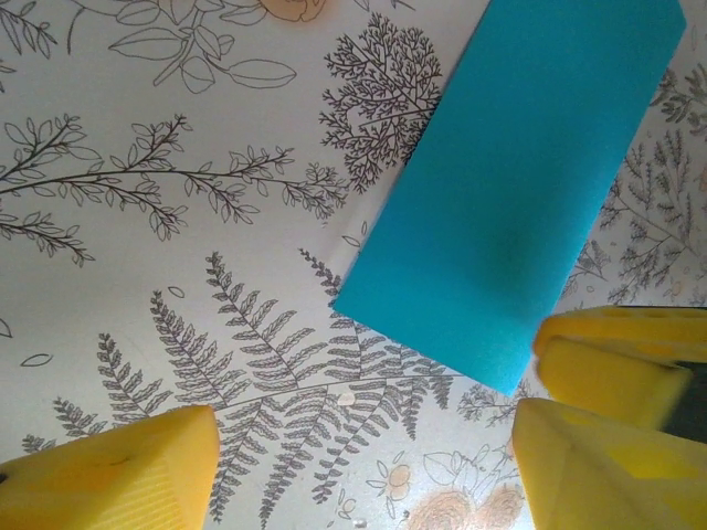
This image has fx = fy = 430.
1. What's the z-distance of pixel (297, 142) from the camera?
around 0.138 metres
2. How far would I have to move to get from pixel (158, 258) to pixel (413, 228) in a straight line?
around 0.088 metres
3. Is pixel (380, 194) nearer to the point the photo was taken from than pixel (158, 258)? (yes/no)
no
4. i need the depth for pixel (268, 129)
around 0.133 metres
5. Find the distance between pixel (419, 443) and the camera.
around 0.185 metres
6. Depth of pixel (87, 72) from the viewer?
around 0.109 metres
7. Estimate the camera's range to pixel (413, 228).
around 0.161 metres
